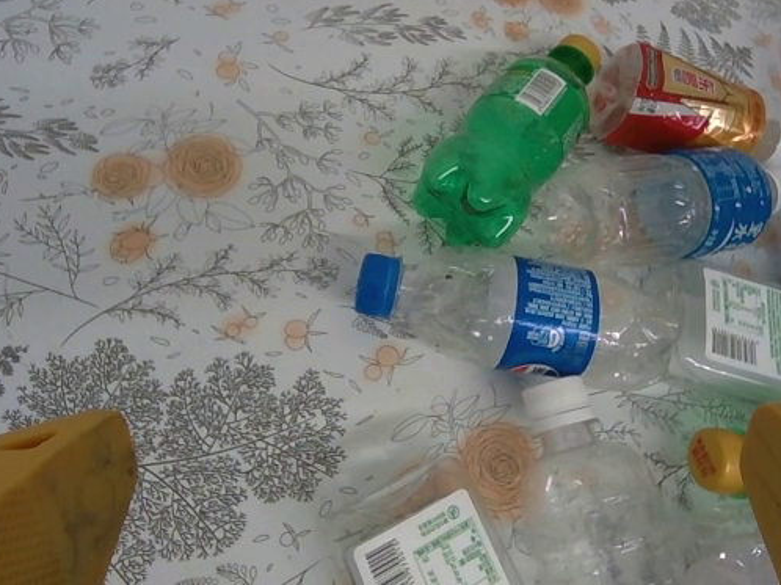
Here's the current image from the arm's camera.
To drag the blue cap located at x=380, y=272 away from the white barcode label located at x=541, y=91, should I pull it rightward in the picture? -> No.
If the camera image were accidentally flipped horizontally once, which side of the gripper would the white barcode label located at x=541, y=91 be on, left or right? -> Left.
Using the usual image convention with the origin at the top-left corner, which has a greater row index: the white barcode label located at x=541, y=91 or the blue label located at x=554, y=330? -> The blue label.
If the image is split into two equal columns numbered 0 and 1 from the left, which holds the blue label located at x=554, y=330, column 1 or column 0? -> Column 1.
